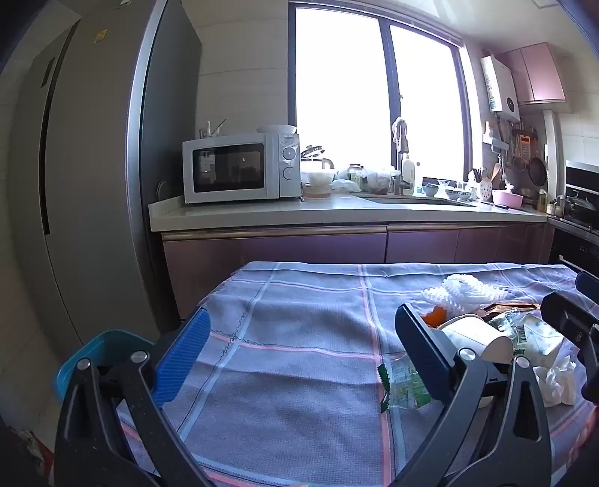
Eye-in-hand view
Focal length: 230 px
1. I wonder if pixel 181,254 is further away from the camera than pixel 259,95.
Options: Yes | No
No
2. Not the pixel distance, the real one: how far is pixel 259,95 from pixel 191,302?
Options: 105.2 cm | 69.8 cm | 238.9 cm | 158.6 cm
105.2 cm
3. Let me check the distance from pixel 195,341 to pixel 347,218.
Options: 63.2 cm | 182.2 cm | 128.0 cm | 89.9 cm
63.2 cm
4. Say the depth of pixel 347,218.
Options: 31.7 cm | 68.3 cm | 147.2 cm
68.3 cm
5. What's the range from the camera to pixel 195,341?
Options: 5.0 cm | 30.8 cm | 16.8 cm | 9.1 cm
9.1 cm
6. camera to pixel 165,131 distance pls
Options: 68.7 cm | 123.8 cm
68.7 cm
